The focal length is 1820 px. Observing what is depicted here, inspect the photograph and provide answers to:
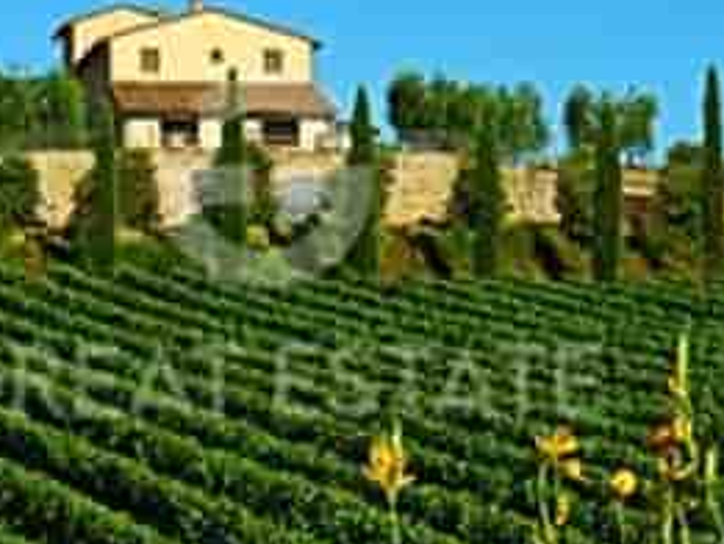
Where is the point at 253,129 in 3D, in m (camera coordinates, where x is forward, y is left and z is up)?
(63.47, 3.78, 4.99)

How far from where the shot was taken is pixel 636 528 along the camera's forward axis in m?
14.2

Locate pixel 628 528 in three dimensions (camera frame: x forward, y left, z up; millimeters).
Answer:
(14030, -2023, -1952)

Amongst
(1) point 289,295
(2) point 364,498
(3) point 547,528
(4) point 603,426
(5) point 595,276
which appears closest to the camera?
(3) point 547,528

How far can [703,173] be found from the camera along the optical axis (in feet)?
156

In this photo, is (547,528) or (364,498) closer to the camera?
(547,528)

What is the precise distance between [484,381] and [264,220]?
21876 millimetres

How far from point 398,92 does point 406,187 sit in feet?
94.8

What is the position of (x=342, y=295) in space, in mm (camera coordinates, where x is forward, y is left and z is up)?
(37854, 408, -487)

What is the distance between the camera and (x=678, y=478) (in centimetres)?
272

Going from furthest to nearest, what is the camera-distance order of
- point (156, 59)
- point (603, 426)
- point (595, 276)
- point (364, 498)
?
point (156, 59)
point (595, 276)
point (603, 426)
point (364, 498)

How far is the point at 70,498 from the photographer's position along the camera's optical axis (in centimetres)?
1535

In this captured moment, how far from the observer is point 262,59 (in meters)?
67.1

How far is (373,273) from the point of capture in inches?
1766

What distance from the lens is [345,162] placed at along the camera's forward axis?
1897 inches

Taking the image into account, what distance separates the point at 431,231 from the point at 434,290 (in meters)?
9.56

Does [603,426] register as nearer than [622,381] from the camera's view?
Yes

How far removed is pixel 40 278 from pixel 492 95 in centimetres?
4374

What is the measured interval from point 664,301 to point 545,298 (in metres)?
2.64

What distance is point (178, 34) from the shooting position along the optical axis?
66.3 metres

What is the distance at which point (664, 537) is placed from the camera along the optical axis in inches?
104

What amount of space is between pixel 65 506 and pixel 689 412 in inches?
514

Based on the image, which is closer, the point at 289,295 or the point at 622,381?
the point at 622,381
